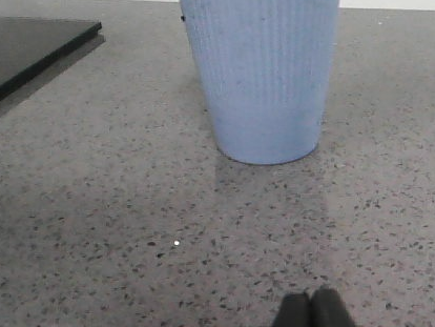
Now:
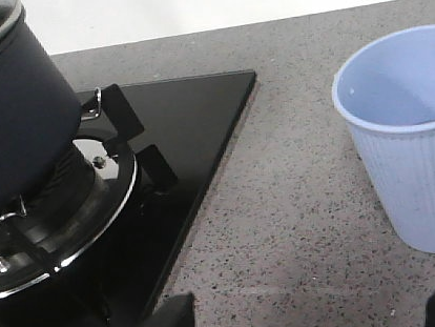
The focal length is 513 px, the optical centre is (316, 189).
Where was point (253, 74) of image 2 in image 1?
[97, 24]
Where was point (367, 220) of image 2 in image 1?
[187, 136]
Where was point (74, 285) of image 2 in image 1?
out of view
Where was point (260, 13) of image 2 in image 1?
out of view
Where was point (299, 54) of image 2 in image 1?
[156, 21]
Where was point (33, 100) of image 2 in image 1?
out of view
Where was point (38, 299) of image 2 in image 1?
out of view
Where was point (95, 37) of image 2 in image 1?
out of view
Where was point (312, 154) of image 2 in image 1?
[143, 86]
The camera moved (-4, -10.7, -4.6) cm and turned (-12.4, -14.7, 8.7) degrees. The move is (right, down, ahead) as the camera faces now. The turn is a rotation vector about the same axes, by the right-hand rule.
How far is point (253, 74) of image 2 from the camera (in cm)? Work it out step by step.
Same point in image 1: (97, 24)
Lens distortion: small
Without the rotation = (97, 24) rotated by (12.4, 14.7, -8.7) degrees = (198, -63)
Parallax in y = -63 - 74 = -137 px
Pixels from centre = -63 - 189 = -252 px
Depth = (focal length × move down - pixels from centre × move ahead) / parallax = (513 × (-10.7) - (-252) × (-4.6)) / (-137) = (-5489.1 - 1159.2) / (-137) = -6648.3 / (-137) = 48.5 cm
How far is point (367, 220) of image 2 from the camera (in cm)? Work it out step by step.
Same point in image 1: (187, 136)
Lens distortion: small
Without the rotation = (187, 136) rotated by (12.4, 14.7, -8.7) degrees = (304, 34)
Parallax in y = 34 - 220 = -186 px
Pixels from centre = 34 - 189 = -155 px
Depth = (focal length × move down - pixels from centre × move ahead) / parallax = (513 × (-10.7) - (-155) × (-4.6)) / (-186) = (-5489.1 - 713) / (-186) = -6202.1 / (-186) = 33.3 cm
